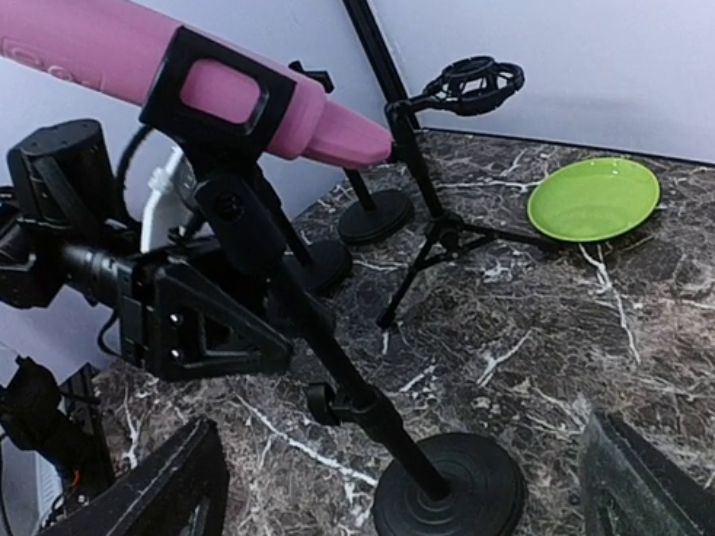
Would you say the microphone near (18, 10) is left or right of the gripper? left
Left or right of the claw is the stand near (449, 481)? right
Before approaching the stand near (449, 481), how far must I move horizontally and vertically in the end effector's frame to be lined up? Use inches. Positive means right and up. 1, -9
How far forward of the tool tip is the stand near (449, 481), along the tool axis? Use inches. 5
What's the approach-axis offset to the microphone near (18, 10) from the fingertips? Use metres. 0.07
